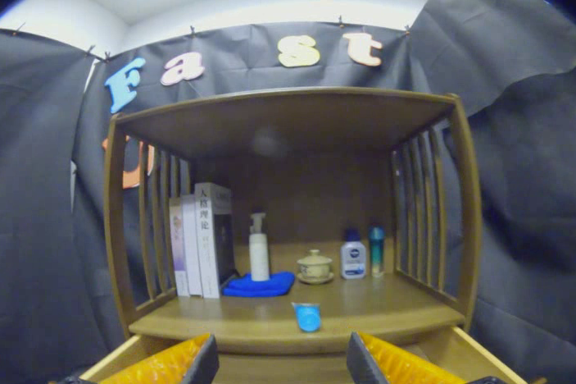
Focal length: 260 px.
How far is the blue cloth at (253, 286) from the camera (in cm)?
58.0
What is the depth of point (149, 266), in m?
0.45
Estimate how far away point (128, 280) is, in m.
0.36
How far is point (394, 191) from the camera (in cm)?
63.3
